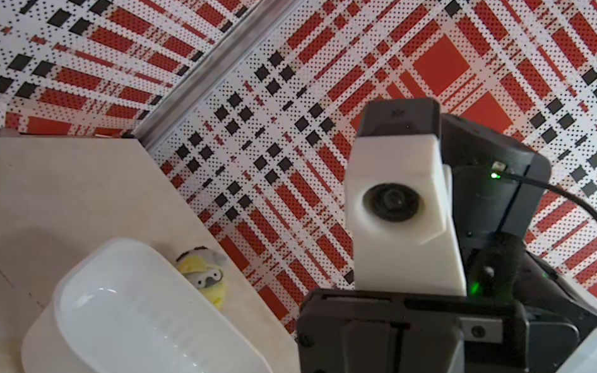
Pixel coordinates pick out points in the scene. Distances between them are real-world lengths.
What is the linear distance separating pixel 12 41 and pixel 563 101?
782 millimetres

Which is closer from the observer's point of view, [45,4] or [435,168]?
[435,168]

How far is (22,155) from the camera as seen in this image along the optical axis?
529 mm

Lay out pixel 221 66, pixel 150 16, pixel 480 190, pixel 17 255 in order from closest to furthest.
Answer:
1. pixel 480 190
2. pixel 17 255
3. pixel 150 16
4. pixel 221 66

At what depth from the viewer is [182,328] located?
1.647 ft

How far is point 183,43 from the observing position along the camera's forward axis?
2.307 feet

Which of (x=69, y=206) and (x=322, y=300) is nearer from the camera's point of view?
(x=322, y=300)

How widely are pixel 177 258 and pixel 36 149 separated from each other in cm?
21.5

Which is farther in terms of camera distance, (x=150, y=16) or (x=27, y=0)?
(x=150, y=16)

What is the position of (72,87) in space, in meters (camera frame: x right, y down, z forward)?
(-0.299, -0.124, 0.614)

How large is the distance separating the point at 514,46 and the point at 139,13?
58.3 centimetres

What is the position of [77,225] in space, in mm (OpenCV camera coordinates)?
(-252, 44, 522)

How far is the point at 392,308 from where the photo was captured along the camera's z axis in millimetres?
180

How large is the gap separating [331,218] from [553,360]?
55.2 cm

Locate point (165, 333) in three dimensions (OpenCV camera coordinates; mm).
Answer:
(-149, 159, 501)

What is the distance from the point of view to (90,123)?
2.261 ft

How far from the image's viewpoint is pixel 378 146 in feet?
0.50

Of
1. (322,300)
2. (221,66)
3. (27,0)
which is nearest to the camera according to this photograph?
(322,300)

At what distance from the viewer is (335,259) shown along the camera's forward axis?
0.80 metres

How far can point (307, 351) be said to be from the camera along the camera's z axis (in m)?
0.20

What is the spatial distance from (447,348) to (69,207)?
495 millimetres

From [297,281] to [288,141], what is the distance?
0.25 meters

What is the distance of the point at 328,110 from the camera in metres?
0.78
